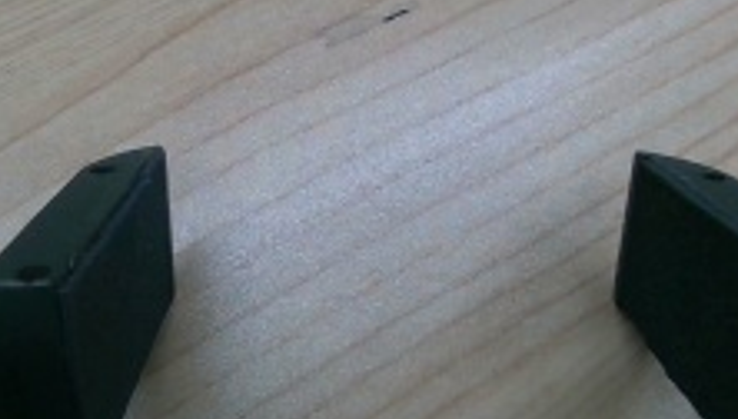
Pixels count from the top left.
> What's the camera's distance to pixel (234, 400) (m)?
0.100
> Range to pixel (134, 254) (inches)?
3.1
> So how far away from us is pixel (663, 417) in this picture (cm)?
10.2
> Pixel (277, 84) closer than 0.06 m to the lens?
No.
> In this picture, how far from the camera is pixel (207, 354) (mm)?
102
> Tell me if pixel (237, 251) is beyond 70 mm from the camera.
Yes.
